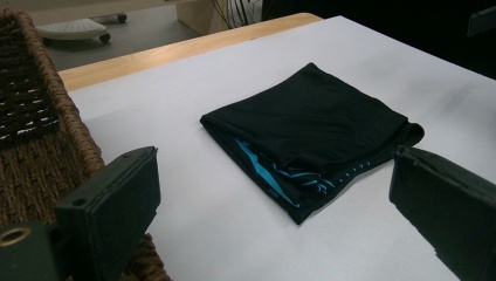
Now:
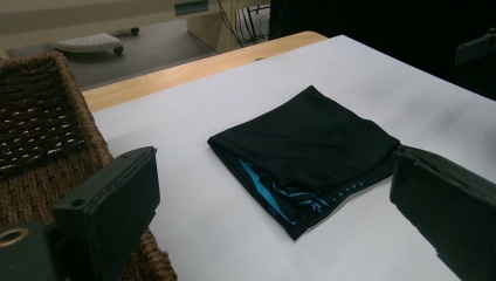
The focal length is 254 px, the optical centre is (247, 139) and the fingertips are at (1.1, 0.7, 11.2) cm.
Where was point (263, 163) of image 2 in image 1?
[262, 142]
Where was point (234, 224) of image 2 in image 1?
[231, 208]
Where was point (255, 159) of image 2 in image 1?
[253, 138]
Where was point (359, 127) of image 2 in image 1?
[364, 104]
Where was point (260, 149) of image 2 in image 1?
[258, 127]
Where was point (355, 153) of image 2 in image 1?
[360, 132]
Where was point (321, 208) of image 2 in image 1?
[326, 190]
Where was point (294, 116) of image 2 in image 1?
[294, 94]
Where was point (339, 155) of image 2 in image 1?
[344, 133]
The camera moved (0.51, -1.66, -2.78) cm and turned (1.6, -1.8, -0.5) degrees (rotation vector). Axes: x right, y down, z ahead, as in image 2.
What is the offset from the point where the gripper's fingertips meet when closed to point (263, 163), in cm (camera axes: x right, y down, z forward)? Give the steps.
Same point in image 1: (262, 142)
Lens distortion: small
Without the rotation = (262, 142) rotated by (-1.6, 1.8, 0.5) degrees = (270, 149)
Parallax in y = 149 - 163 = -14 px
Pixels from centre = 149 - 139 = 10 px
Depth = (focal length * move down - pixels from centre * move ahead) / parallax = (254 * (-1.66) - 10 * (-2.78)) / (-14) = (-421.64 - (-27.8)) / (-14) = -393.84 / (-14) = 28.1 cm
Right of the camera = (x - centre x) * depth / focal length = (263 - 247) * 28.1 / 254 = 1.8 cm
Down from the camera = (y - centre y) * depth / focal length = (163 - 139) * 28.1 / 254 = 2.7 cm
Offset = (right, down, depth) - fingertips = (1.8, 2.7, 28.1) - (1.1, 0.7, 11.2) = (0.7, 2.0, 16.9) cm
If I closed now, would that point be between the fingertips? no
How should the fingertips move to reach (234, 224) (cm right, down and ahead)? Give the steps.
Same point in image 1: (231, 208)
Lens distortion: small
Without the rotation = (231, 208) rotated by (-1.6, 1.8, 0.5) degrees = (238, 215)
Parallax in y = 215 - 224 = -9 px, too small to triangulate
Estimated depth: about 25.3 cm
Right of the camera = (x - centre x) * depth / focal length = (234 - 247) * 25.3 / 254 = -1.3 cm
Down from the camera = (y - centre y) * depth / focal length = (224 - 139) * 25.3 / 254 = 8.5 cm
Offset = (right, down, depth) - fingertips = (-1.3, 8.5, 25.3) - (1.1, 0.7, 11.2) = (-2.4, 7.8, 14.1) cm
If I closed now, would that point be between the fingertips? no
